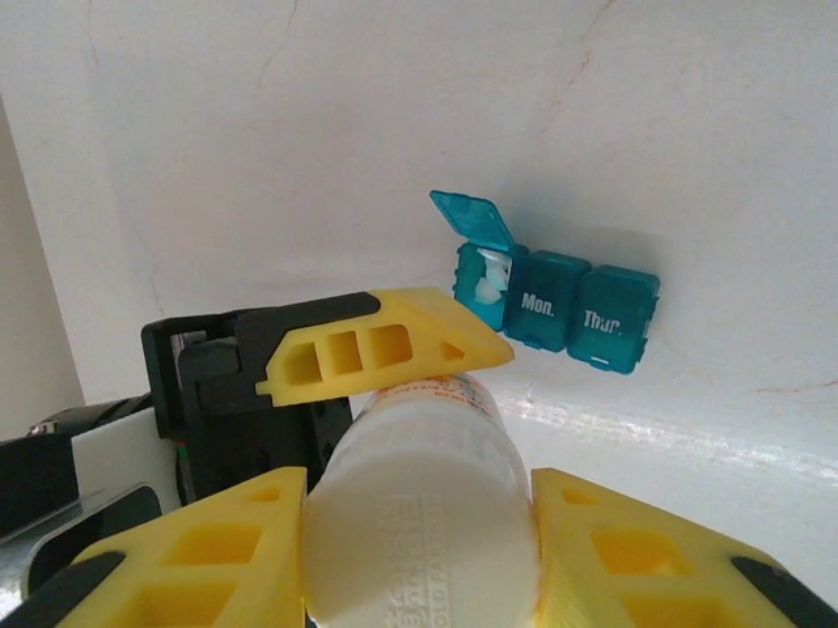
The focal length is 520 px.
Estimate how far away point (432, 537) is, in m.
0.076
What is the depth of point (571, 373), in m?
0.244
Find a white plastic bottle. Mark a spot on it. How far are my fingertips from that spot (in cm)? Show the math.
Where the fingertips would meet: at (423, 497), depth ≈ 9.4 cm
White plastic bottle: at (420, 537), depth ≈ 7.6 cm
Forward = object depth - fingertip depth = 7.6 - 9.4 = -1.8 cm
Right of the fingertips ≈ -0.1 cm
Down from the fingertips ≈ 0.0 cm
Distance = √(forward² + right² + down²) = √((-1.8)² + (-0.1)² + 0.0²) = 1.8 cm
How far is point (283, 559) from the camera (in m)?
0.066
